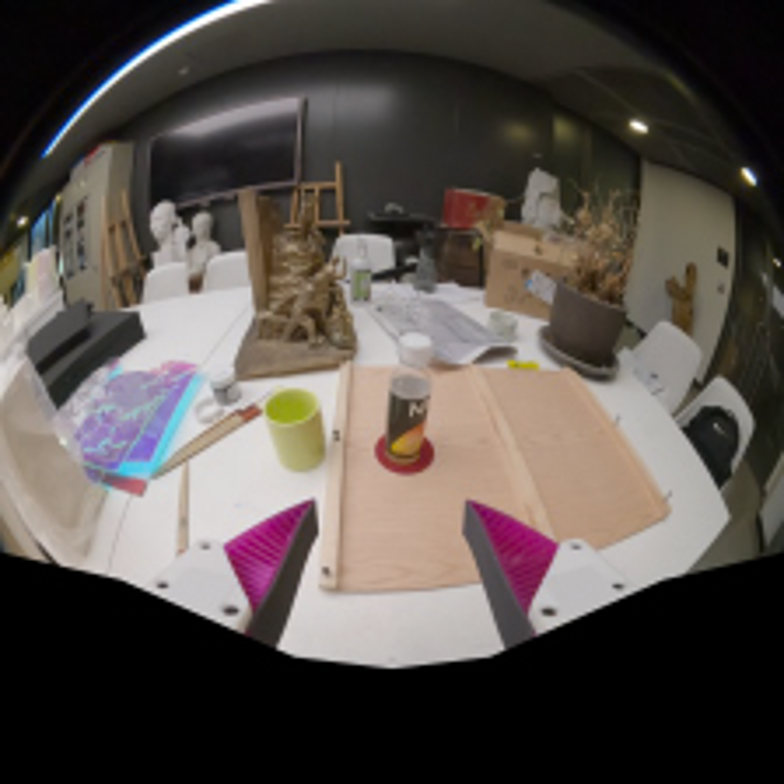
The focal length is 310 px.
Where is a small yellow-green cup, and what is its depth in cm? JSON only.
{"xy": [299, 442], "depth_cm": 38.6}
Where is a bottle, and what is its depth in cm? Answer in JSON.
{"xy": [411, 386], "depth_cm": 37.2}
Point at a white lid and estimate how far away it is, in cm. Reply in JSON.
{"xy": [414, 348], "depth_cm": 35.1}
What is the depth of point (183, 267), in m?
1.438
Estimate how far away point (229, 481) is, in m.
0.390
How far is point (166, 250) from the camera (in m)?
1.774
